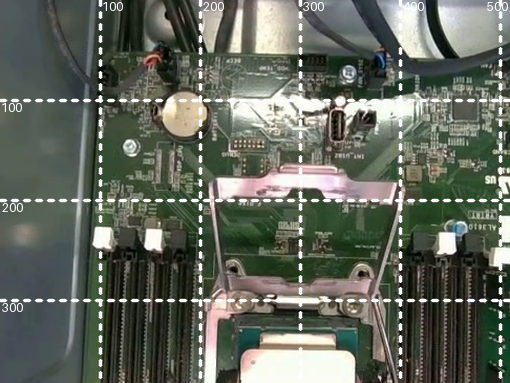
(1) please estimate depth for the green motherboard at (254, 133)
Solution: about 0.185 meters
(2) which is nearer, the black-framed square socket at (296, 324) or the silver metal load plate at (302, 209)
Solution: the black-framed square socket
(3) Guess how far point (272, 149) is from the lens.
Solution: about 0.184 meters
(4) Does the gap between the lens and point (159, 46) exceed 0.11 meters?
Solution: yes
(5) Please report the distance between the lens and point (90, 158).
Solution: about 0.186 meters
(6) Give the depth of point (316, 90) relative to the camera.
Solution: about 0.186 meters
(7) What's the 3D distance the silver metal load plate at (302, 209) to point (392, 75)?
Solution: about 0.072 meters
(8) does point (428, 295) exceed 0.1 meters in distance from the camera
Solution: yes
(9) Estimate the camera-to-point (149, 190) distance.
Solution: about 0.185 meters
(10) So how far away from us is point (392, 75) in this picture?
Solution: about 0.185 meters
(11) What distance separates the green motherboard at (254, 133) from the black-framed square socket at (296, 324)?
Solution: about 0.083 meters
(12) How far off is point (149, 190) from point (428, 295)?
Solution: about 0.128 meters
